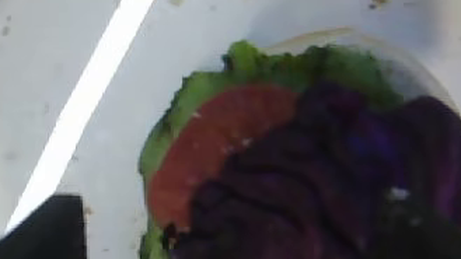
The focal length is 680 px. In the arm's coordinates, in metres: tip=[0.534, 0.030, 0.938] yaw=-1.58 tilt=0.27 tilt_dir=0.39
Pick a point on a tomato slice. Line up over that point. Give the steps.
Tomato slice: pixel (217, 143)
Going straight down, the gripper lands at: (250, 168)
Gap right in the picture ≈ -0.010 m
Gap up in the picture ≈ 0.003 m
Picture right, in the arm's axes = (cos(yaw), sin(yaw)) = (cos(-1.58), sin(-1.58)) = (-0.009, -1.000)
Picture up, in the arm's axes = (-sin(yaw), cos(yaw)) = (1.000, -0.009)
Move = gap right × picture right + gap up × picture up = -0.010 × (-0.009, -1.000) + 0.003 × (1.000, -0.009) = (0.003, 0.010) m
New position = tip + move = (0.534, 0.030) + (0.003, 0.010) = (0.537, 0.040) m
Length of the move = √(0.003² + 0.010²) = 0.010 m
Lined up already (within 0.02 m)? 0.010 < 0.02, so yes
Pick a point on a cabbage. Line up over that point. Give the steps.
Cabbage: pixel (324, 255)
Going straight down, the gripper lands at: (250, 168)
Gap right in the picture ≈ 0.018 m
Gap up in the picture ≈ -0.017 m
Picture right, in the arm's axes = (cos(yaw), sin(yaw)) = (cos(-1.58), sin(-1.58)) = (-0.009, -1.000)
Picture up, in the arm's axes = (-sin(yaw), cos(yaw)) = (1.000, -0.009)
Move = gap right × picture right + gap up × picture up = 0.018 × (-0.009, -1.000) + (-0.017) × (1.000, -0.009) = (-0.017, -0.018) m
New position = tip + move = (0.534, 0.030) + (-0.017, -0.018) = (0.517, 0.012) m
Length of the move = √((-0.017)² + (-0.018)²) = 0.025 m
Lined up already (within 0.02 m)? 0.025 ≥ 0.02, so no
